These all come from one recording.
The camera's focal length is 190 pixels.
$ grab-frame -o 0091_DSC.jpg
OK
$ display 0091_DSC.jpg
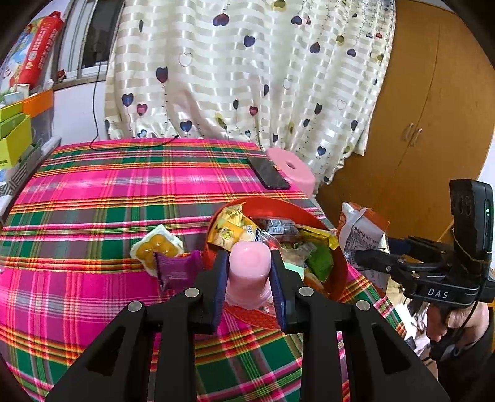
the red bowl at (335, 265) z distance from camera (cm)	27.1
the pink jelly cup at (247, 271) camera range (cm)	10.4
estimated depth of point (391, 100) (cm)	64.4
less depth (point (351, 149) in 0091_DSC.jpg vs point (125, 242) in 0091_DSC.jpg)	point (125, 242) in 0091_DSC.jpg
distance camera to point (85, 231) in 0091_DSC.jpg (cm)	22.8
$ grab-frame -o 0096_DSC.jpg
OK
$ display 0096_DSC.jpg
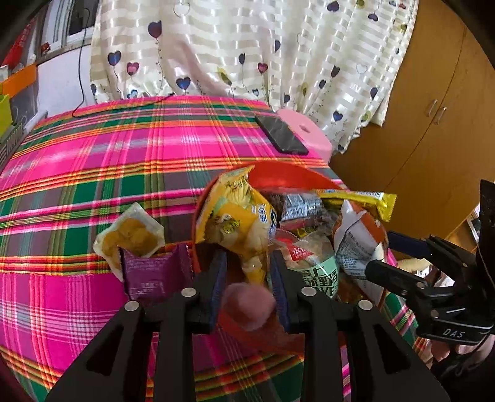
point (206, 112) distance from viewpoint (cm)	40.8
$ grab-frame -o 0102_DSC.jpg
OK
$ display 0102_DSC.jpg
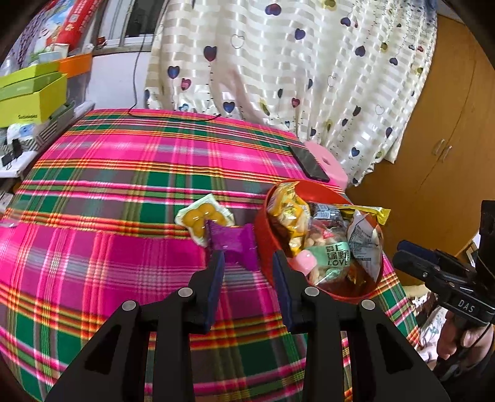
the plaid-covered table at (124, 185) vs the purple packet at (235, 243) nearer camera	purple packet
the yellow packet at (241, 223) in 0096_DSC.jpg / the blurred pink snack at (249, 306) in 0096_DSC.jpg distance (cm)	5.9
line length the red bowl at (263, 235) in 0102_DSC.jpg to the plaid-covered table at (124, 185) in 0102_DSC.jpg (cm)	22.7
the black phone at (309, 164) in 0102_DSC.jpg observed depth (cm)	49.7
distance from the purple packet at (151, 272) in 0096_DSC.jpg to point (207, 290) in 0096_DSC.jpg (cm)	7.4
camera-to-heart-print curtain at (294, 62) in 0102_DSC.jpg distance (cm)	54.5
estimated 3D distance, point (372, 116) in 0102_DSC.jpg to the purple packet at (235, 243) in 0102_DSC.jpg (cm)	93.3
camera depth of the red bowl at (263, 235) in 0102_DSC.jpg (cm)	22.0
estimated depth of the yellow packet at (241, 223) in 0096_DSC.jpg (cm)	13.6
